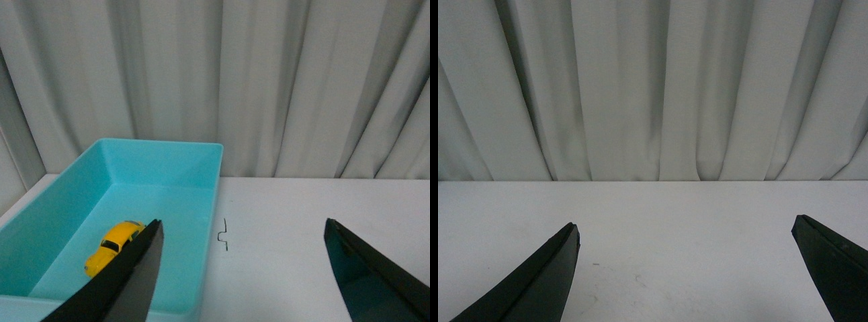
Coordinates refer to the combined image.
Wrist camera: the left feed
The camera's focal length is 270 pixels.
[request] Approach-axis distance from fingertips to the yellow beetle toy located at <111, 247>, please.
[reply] Around 182 millimetres forward.
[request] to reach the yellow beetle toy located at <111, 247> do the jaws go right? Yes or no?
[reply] No
